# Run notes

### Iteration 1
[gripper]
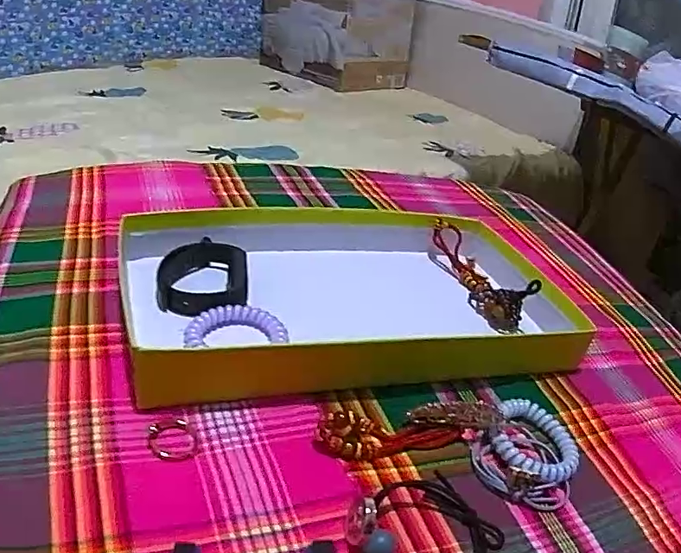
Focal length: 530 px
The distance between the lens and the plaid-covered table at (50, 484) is 175 millimetres.
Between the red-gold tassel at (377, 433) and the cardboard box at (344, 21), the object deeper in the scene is the cardboard box.
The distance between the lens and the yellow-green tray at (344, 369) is 250 millimetres.
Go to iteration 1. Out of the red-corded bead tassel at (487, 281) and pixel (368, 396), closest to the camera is pixel (368, 396).
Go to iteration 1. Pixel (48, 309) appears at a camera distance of 274 millimetres.

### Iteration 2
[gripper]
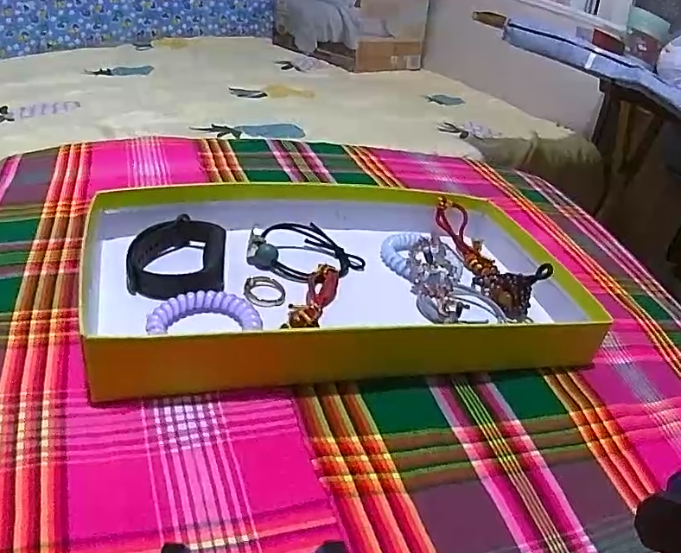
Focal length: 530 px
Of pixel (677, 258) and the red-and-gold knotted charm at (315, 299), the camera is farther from pixel (677, 258).
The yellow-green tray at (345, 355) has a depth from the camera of 224 millimetres.
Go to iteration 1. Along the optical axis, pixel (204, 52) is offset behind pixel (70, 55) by 306 millimetres.
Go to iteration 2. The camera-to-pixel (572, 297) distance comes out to 315 millimetres.
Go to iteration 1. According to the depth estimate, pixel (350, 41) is 1468 millimetres from the camera.
